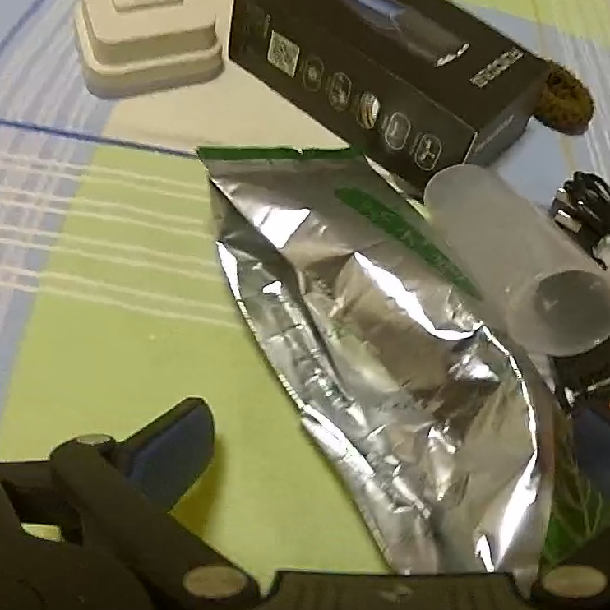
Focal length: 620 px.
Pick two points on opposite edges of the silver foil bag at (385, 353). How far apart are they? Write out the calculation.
Physical size: about 6.2 cm
Opposite edges: (298, 408), (478, 297)
Size in pixels = sqrt((478 - 298)^2 + (408 - 297)^2) = 211 px
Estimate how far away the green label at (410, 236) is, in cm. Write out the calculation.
Physical size: about 5.1 cm
Opposite edges: (344, 187), (471, 282)
Size in pixels = sqrt((471 - 344)^2 + (282 - 187)^2) = 159 px
Depth = focal length * physical size / size in pixels = 620 * 5.1 / 159 = 19.9 cm
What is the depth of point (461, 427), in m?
0.160
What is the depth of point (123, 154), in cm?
22.6
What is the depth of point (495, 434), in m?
0.158
